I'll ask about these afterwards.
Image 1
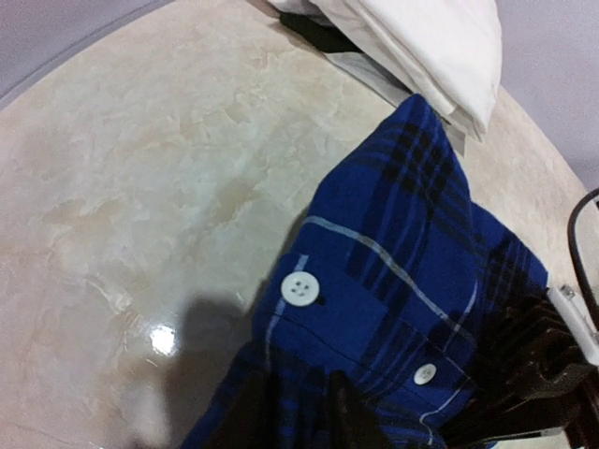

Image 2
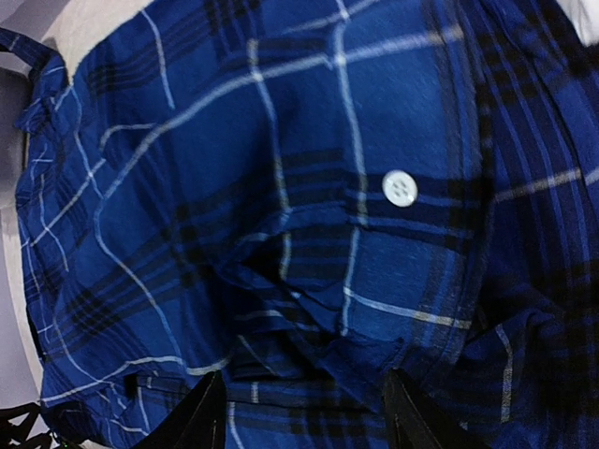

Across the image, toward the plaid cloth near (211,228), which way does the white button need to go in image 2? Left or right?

left

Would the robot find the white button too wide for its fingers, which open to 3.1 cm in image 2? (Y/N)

N

